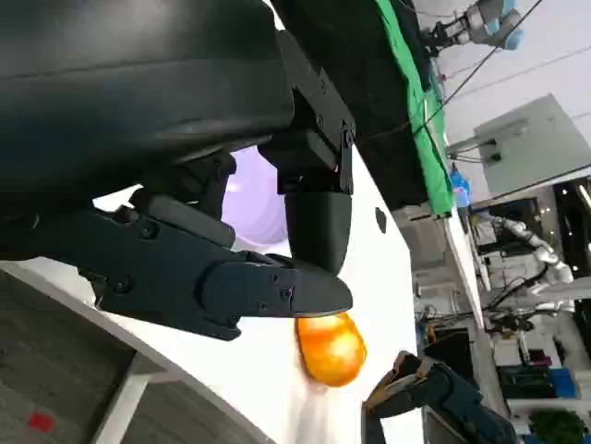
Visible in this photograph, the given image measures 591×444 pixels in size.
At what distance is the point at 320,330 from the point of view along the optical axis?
0.360 metres

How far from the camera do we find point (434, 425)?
0.803ft

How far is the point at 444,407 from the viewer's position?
24.6 cm

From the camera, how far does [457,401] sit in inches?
9.69

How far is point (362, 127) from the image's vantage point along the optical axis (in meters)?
1.007

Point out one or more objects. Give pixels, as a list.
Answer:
- plate (259, 194)
